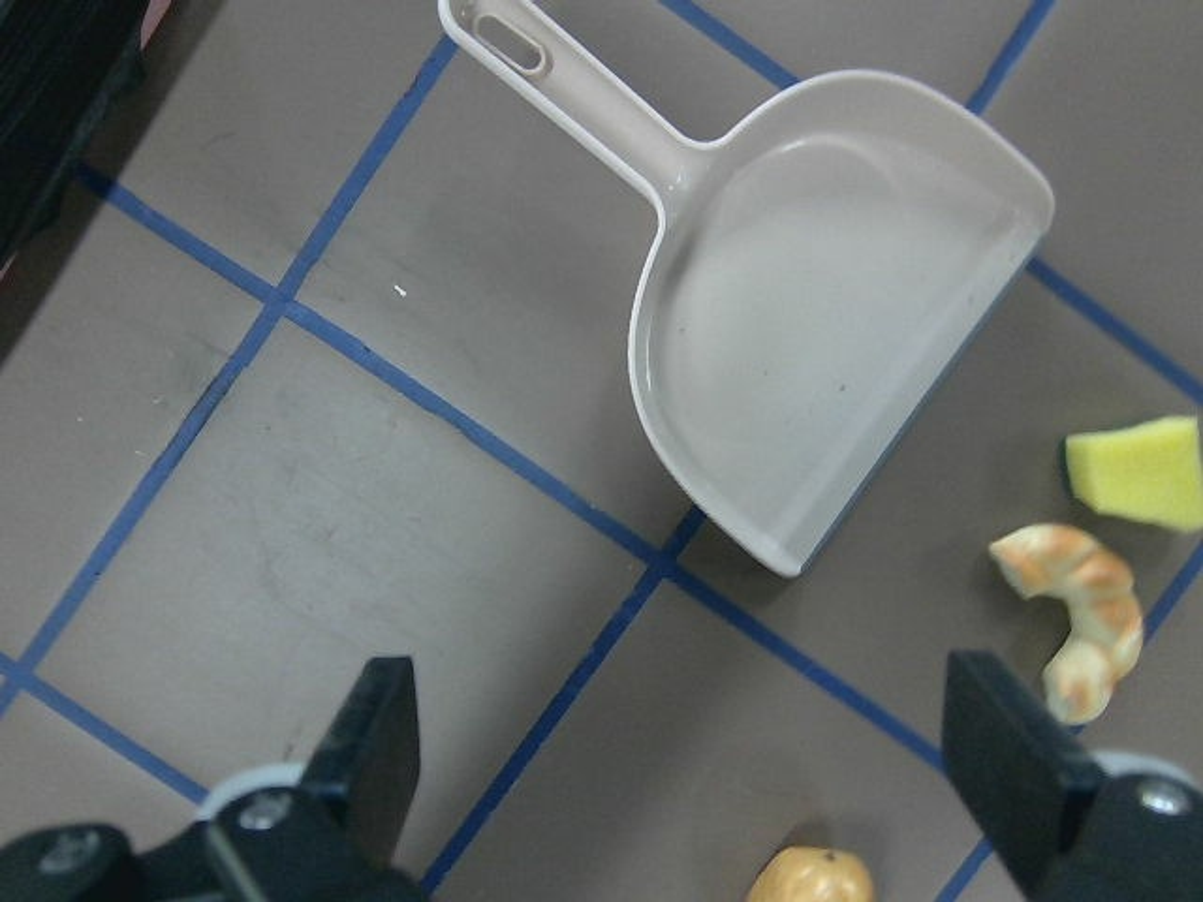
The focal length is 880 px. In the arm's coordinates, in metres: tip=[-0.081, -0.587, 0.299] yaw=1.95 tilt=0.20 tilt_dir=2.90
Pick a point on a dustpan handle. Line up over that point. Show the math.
Dustpan handle: pixel (512, 36)
Going straight down, the gripper lands at: (586, 495)
Offset right in the image ≈ -0.033 m
Offset up in the image ≈ 0.207 m
Image right, in the arm's axes = (cos(yaw), sin(yaw)) = (cos(1.95), sin(1.95)) = (-0.370, 0.929)
Image up, in the arm's axes = (-sin(yaw), cos(yaw)) = (-0.929, -0.370)
Move = offset right × image right + offset up × image up = -0.033 × (-0.370, 0.929) + 0.207 × (-0.929, -0.370) = (-0.180, -0.107) m
New position = tip + move = (-0.081, -0.587) + (-0.180, -0.107) = (-0.261, -0.694) m
Length of the move = √((-0.180)² + (-0.107)²) = 0.209 m
Lined up before the move (within 0.02 m)? 0.209 ≥ 0.02, so no
